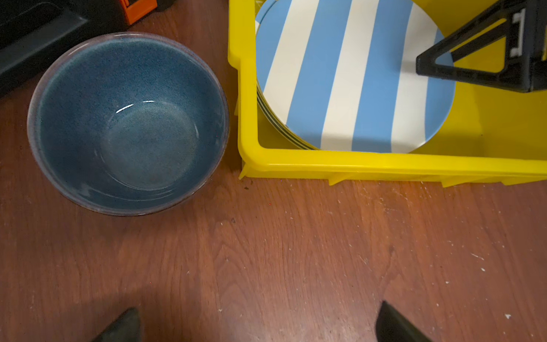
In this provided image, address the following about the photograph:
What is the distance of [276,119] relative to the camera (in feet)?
0.77

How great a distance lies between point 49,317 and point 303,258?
8.99 inches

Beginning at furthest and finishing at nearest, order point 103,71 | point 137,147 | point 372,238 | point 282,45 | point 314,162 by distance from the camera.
point 372,238
point 282,45
point 137,147
point 103,71
point 314,162

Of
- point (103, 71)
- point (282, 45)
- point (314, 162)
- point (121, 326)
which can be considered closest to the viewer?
point (121, 326)

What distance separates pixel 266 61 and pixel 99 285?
24.7 centimetres

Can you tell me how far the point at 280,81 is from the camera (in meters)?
0.25

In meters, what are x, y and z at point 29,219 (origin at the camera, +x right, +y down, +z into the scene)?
(-0.214, 0.040, 0.206)

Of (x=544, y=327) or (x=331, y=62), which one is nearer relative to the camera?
(x=331, y=62)

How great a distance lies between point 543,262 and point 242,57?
449 mm

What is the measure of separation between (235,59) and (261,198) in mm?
132

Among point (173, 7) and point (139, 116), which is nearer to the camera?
point (139, 116)

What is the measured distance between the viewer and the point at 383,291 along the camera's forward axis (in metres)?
0.28

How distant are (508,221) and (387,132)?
234 mm

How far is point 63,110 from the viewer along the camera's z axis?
7.47 inches

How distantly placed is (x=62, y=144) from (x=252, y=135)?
14.9cm

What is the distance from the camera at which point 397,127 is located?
0.26 meters

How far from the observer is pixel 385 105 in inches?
10.46

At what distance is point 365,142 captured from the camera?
9.93 inches

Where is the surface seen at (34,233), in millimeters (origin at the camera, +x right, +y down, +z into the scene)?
(-209, 50, 205)

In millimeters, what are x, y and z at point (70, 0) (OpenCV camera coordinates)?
(-165, -128, 196)

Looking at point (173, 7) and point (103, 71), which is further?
point (173, 7)

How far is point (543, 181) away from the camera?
38.0cm

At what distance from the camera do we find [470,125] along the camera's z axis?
0.36m
